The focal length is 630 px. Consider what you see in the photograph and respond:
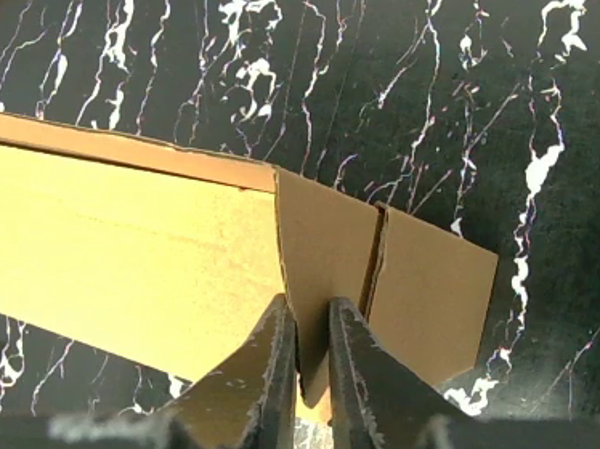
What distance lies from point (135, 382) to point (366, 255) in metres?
0.298

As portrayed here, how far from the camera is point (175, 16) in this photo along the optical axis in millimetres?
451

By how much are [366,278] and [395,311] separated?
3.2 centimetres

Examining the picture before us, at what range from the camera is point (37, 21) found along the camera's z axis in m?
0.517

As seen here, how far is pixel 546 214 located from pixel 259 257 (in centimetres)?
19.6

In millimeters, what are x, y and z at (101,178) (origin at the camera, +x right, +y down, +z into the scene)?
(-66, -15, 212)

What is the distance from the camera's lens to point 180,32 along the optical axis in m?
0.447

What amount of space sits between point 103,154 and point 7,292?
0.213ft

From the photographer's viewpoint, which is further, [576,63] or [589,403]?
[576,63]

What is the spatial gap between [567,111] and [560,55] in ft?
0.102

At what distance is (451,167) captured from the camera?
346 millimetres

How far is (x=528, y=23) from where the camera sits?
337 millimetres

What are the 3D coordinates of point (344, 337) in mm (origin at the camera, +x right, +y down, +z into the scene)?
(8, 21, 114)

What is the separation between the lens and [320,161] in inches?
15.07

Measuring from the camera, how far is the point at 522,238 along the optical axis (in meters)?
0.323

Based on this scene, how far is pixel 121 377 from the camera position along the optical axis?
429mm

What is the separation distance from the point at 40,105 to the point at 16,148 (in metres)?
0.293

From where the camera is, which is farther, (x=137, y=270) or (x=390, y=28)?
(x=390, y=28)

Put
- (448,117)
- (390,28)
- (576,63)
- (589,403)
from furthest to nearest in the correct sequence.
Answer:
(390,28) > (448,117) > (576,63) > (589,403)

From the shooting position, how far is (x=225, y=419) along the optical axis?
0.264 feet

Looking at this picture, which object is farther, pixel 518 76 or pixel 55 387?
pixel 55 387

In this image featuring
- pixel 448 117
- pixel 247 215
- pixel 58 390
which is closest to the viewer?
pixel 247 215

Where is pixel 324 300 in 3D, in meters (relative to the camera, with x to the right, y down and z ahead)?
(0.006, 0.018, 0.151)
